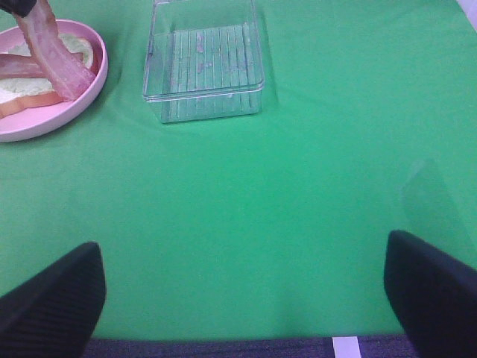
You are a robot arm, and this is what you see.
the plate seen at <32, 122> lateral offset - Left by 9.4 inches.
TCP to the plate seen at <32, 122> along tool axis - 13.3 inches.
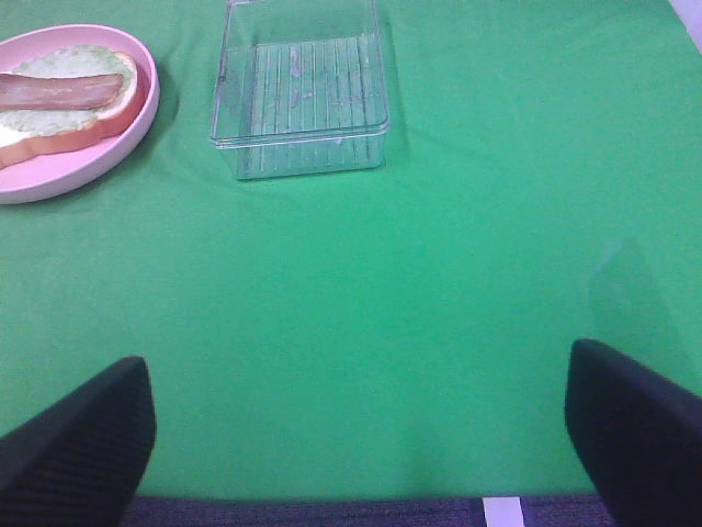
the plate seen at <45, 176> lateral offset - Left by 9.4 inches.
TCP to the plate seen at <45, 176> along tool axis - 13.4 inches.
